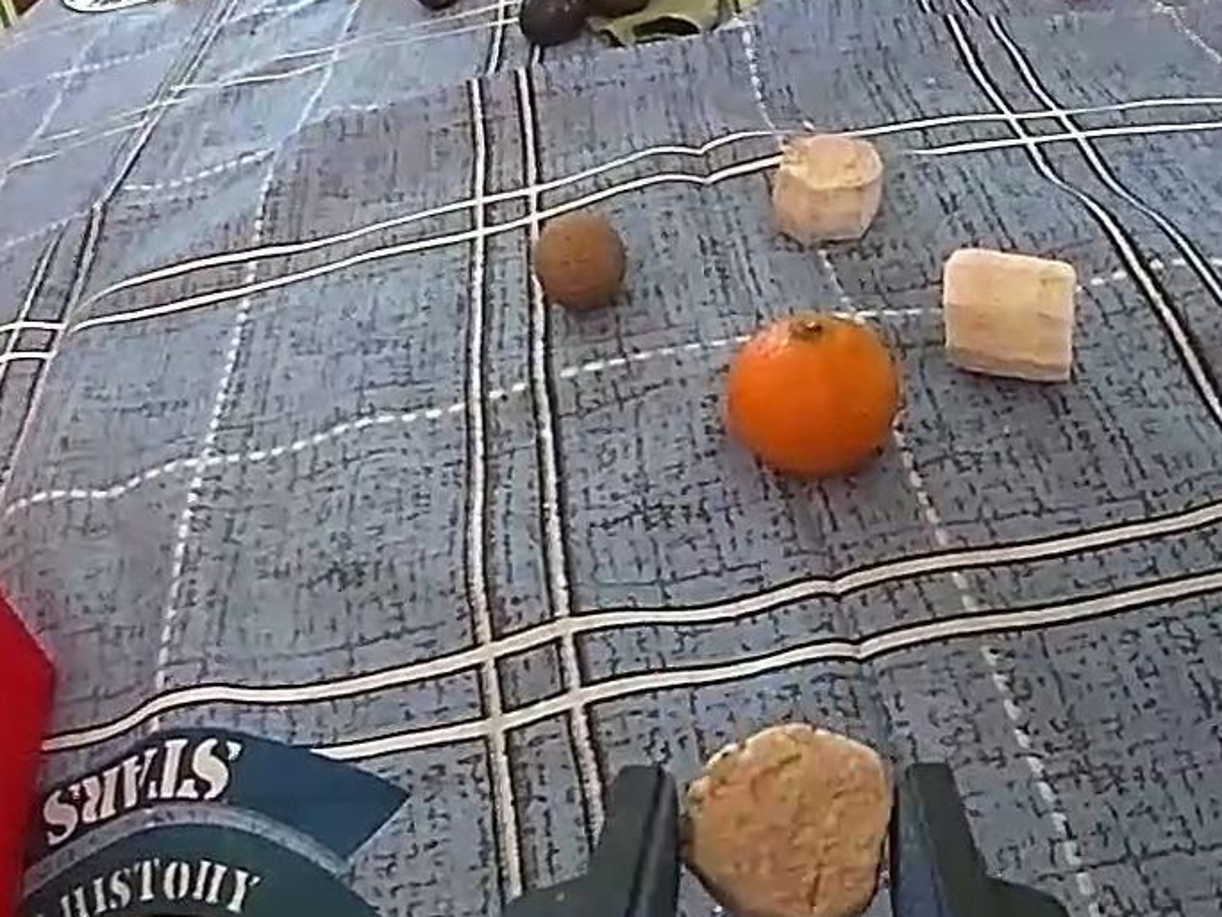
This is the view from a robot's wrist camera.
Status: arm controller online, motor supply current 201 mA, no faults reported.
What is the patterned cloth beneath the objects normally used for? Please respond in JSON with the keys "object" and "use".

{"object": "tablecloth", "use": "covering and protecting a table"}

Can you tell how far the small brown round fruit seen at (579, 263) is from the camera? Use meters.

0.249 meters

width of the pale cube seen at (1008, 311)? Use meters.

0.027 meters

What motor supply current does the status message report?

The reported motor supply current is 201 mA.

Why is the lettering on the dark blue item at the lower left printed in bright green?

The lettering on that item is in fact white or off-white, not bright green.

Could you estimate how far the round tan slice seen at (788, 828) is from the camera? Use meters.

0.114 meters

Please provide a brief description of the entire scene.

A blue-grey cloth with light stripes and dashed lines is spread beneath several objects, including an orange citrus fruit, a brown sphere and some pale, chunky pieces. In the foreground, a tan piece sits between two dark gripper fingers, with a dark blue printed item and part of something red to the left. Some dark, rounded objects are partly visible at the top edge.

